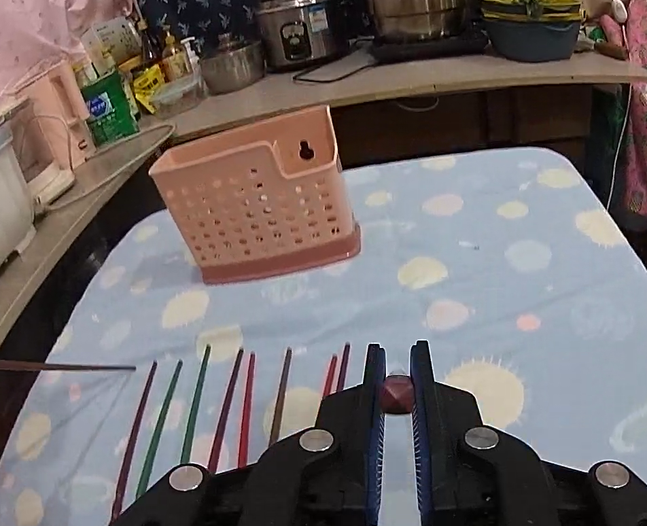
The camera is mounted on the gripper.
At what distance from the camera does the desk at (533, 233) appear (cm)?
It's roughly 38.4 centimeters from the lens.
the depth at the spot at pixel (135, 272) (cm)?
Depth: 53.7 centimeters.
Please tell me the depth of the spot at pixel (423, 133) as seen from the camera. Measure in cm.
Depth: 90.2 centimeters.
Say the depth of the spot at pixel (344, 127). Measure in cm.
I'd estimate 90.2 centimeters.
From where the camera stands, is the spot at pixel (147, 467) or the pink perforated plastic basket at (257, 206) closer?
Pretty sure it's the spot at pixel (147, 467).
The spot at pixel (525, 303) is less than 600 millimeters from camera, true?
Yes
